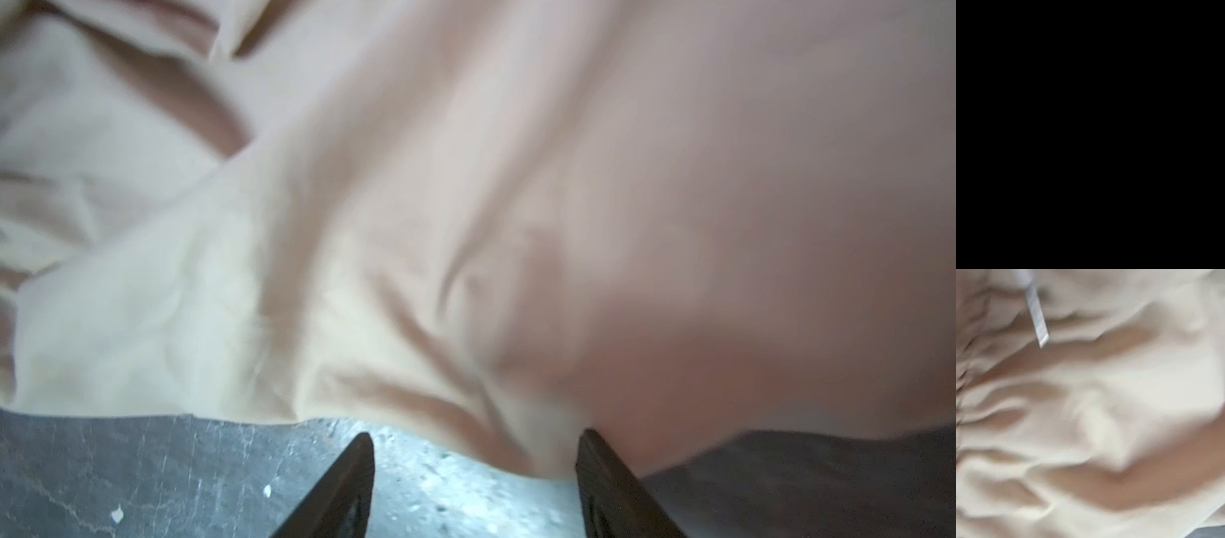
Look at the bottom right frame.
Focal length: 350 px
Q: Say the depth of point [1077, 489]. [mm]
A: 177 millimetres
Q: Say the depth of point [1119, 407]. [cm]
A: 18.0 centimetres
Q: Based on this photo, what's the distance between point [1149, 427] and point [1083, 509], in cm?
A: 5.3 centimetres
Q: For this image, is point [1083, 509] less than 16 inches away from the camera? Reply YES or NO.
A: YES
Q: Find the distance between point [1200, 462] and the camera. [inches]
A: 8.3 inches
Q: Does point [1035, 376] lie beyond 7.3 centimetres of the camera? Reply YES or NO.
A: YES
